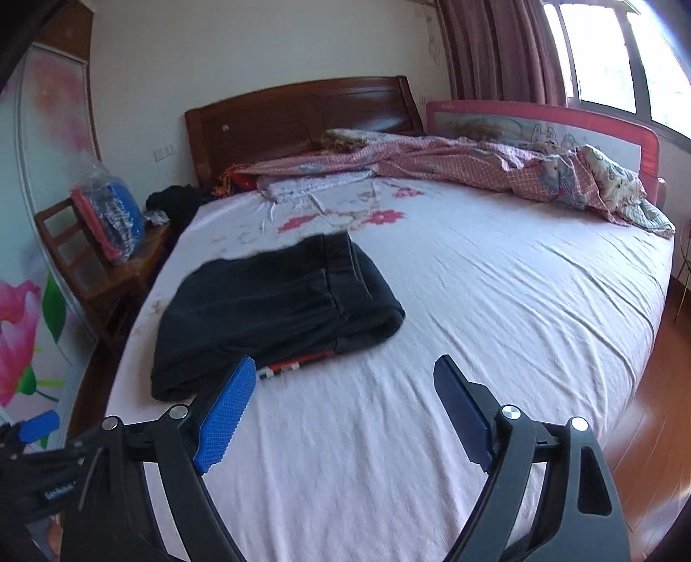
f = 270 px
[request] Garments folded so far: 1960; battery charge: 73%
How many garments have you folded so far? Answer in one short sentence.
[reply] I have folded 1960 garments so far.
[request] If I'm looking through this camera, how far away is pixel (463,368)? Roughly is fine. Write numbers in words.
[reply] Twenty-five centimetres.
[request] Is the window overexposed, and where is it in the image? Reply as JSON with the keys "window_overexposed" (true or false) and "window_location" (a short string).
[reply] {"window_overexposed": true, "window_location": "upper right"}
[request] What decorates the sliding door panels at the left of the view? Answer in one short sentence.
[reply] They have large pink flowers with green leaves on them.
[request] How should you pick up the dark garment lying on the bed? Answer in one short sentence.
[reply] Pinch a fold of the fabric firmly and lift it slowly so that it doesn't drag the sheet along.
